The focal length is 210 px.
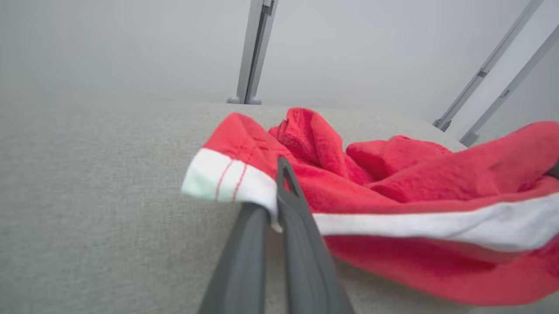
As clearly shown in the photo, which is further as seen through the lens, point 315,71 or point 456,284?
point 315,71

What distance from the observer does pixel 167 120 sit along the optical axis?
23.8 cm

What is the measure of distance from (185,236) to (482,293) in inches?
8.01

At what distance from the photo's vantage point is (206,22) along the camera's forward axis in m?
0.494

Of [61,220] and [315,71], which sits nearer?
[61,220]

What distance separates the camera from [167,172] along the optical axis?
0.184m

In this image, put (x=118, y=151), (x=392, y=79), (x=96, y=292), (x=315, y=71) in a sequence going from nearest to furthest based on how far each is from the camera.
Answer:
(x=96, y=292), (x=118, y=151), (x=315, y=71), (x=392, y=79)

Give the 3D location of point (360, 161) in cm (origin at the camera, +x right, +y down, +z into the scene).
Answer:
(8.2, 1.1, 21.7)

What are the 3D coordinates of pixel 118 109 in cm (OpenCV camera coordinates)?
(-18.0, -4.7, 23.4)

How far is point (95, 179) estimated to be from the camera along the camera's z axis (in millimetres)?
163

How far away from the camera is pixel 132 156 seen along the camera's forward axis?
18.9 cm

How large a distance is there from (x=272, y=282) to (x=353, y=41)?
2.261ft

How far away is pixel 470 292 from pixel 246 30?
1.919ft

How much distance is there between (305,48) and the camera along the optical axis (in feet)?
2.008

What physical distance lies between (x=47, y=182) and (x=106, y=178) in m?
0.040

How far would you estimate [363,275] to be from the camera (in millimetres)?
162

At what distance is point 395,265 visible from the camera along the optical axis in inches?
5.33
